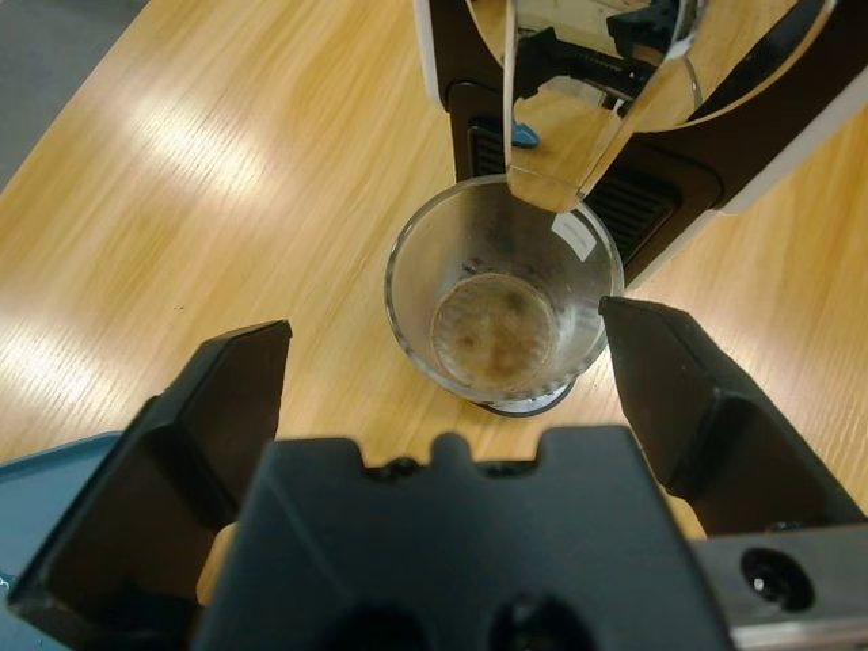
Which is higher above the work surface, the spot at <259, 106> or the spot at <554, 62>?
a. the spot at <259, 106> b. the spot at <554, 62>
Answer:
b
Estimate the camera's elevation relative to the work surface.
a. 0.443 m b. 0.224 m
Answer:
b
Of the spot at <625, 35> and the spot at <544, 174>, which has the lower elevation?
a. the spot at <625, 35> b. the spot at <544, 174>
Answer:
b
